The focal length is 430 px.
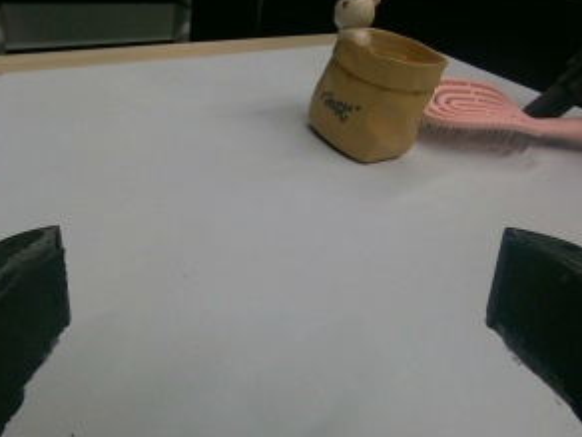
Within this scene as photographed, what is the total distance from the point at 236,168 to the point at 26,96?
167mm

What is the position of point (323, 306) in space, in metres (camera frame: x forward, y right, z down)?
(0.209, 0.015, 0.042)

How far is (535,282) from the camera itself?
8.5cm

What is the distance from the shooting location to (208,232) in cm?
23.0

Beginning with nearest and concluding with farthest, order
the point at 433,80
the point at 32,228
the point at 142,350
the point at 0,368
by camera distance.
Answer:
1. the point at 0,368
2. the point at 142,350
3. the point at 32,228
4. the point at 433,80

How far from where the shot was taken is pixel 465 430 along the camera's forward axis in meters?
0.178

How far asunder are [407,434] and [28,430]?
13.5 cm

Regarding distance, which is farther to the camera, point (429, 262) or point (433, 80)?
point (433, 80)

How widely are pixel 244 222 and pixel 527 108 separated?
1.145 ft

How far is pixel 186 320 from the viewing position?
182 mm

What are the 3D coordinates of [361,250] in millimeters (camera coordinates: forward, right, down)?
(250, 39, 18)

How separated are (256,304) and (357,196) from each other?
0.125 metres

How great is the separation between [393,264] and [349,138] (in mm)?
111

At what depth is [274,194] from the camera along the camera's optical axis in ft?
0.894

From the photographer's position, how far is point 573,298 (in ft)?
0.254

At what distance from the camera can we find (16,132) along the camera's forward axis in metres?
0.257

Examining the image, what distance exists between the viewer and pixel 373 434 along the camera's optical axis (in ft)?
0.543

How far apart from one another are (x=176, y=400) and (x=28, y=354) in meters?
0.098

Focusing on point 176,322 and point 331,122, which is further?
point 331,122

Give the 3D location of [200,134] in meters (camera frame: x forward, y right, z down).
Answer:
(0.311, -0.067, -0.061)

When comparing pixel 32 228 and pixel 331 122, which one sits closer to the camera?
pixel 32 228

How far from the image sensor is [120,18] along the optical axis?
1.609m

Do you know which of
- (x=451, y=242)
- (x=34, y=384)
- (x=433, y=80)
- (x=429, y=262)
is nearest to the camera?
(x=34, y=384)
